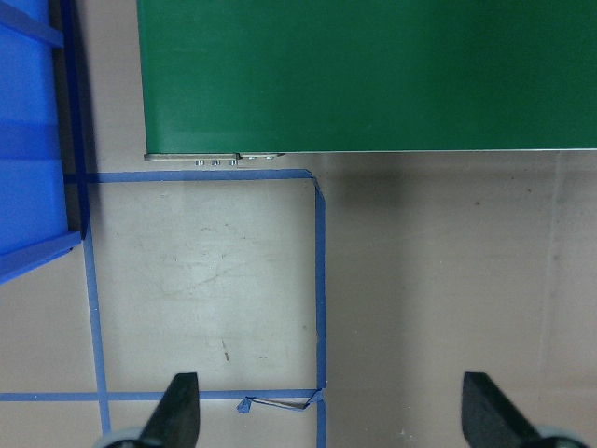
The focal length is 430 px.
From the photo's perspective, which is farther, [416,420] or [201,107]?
[416,420]

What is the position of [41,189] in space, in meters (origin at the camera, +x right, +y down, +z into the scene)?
(-0.236, -0.033, 0.392)

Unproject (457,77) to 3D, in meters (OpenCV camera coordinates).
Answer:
(0.128, -0.121, 0.353)

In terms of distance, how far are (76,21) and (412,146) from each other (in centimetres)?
33.7

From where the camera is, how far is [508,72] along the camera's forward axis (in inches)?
13.90

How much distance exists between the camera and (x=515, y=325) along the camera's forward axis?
1.519ft

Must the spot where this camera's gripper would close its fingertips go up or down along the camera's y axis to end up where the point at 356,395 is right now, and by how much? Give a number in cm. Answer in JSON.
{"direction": "down", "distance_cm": 12.9}

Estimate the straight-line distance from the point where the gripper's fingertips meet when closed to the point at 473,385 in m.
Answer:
0.05

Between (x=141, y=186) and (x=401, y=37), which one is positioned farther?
(x=141, y=186)

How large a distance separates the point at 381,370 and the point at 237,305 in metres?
0.17

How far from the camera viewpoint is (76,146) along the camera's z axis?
42.9 centimetres

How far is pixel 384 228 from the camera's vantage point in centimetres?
44.4

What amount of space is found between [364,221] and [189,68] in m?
0.22

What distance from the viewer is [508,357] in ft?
1.54

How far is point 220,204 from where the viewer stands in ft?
1.44

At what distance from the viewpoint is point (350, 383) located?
0.47 meters

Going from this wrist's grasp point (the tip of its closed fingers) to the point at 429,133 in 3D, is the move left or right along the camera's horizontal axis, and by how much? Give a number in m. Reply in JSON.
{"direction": "right", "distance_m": 0.094}

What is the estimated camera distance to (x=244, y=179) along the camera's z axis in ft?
1.43

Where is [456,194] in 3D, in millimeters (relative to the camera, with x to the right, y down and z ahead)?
(158, -32, 439)

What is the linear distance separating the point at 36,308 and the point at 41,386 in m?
0.09

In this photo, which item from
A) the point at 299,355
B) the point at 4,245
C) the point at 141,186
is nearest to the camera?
the point at 4,245

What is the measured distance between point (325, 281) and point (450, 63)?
0.774 feet

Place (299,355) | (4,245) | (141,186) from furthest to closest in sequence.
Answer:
(299,355) > (141,186) > (4,245)

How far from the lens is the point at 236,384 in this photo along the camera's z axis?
0.47m

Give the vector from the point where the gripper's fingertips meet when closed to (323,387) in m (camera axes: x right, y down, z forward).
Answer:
(0.012, 0.120, 0.313)

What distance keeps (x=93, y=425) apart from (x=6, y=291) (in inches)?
6.85

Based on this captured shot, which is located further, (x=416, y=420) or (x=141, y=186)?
(x=416, y=420)
